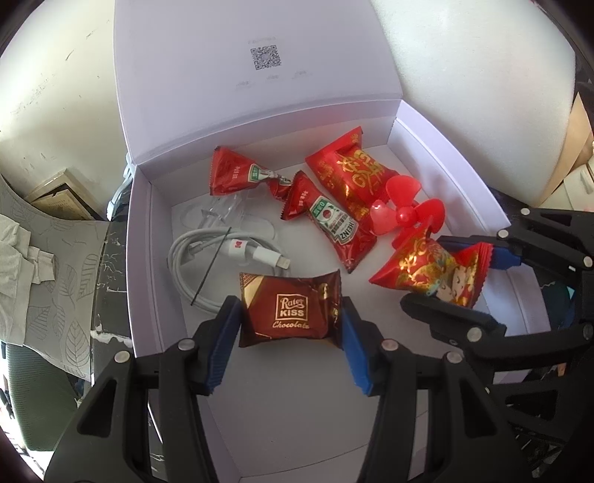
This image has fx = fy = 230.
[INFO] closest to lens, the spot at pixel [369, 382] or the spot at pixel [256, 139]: The spot at pixel [369, 382]
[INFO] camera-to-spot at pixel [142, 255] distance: 11.1 cm
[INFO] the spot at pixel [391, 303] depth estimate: 13.4 cm
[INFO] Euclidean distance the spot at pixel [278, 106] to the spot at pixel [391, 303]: 15.2 cm
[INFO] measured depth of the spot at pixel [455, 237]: 11.1 cm
